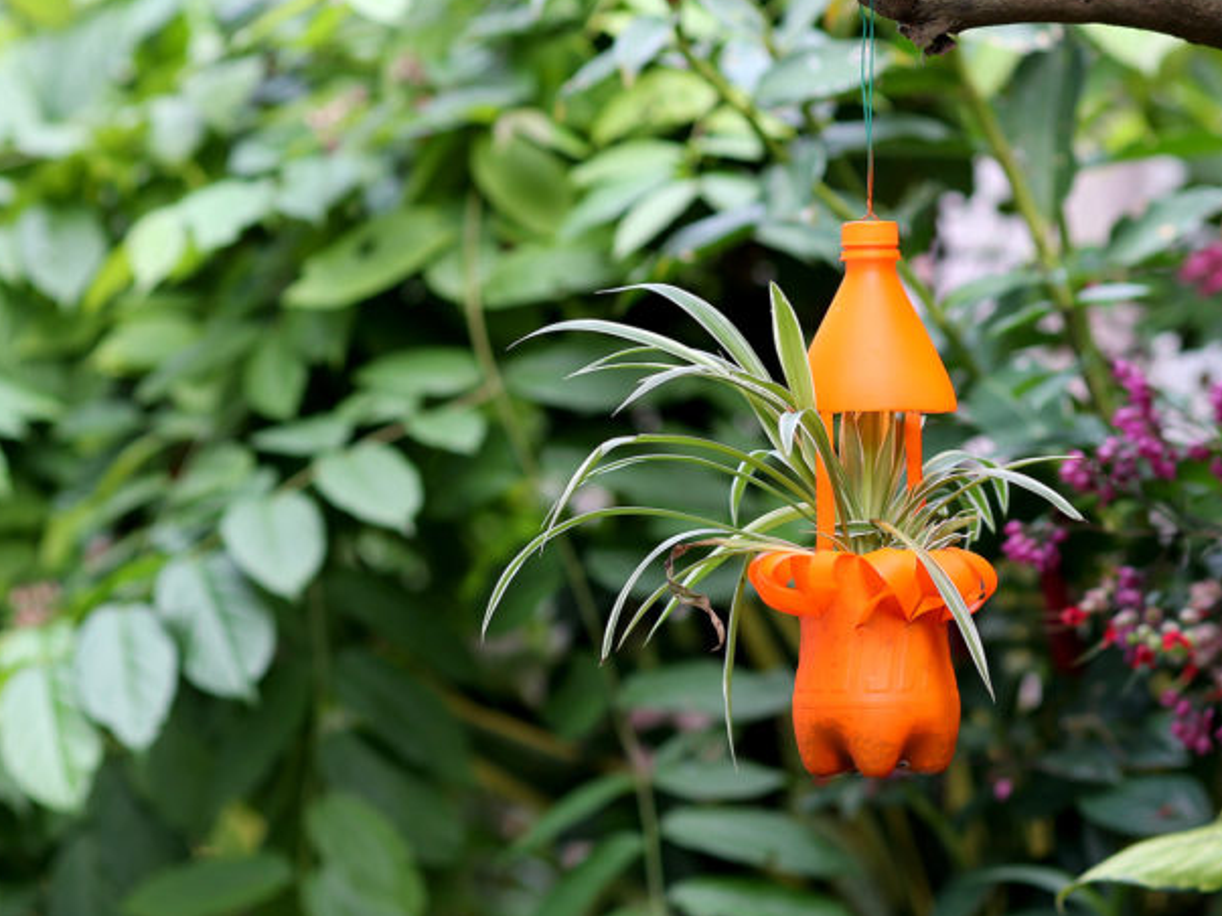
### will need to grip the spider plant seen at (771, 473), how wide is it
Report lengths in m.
The physical width of the spider plant seen at (771, 473) comes out to 0.26 m.

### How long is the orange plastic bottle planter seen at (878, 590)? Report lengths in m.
In the real world, the longest dimension of the orange plastic bottle planter seen at (878, 590) is about 0.29 m.

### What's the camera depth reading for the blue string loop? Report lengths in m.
The blue string loop appears at a camera distance of 1.26 m.

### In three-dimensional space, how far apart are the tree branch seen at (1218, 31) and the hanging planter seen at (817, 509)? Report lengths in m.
The distance from the tree branch seen at (1218, 31) to the hanging planter seen at (817, 509) is 0.33 m.

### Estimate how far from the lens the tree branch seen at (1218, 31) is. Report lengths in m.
Along the camera's viewing axis, the tree branch seen at (1218, 31) is 1.24 m out.

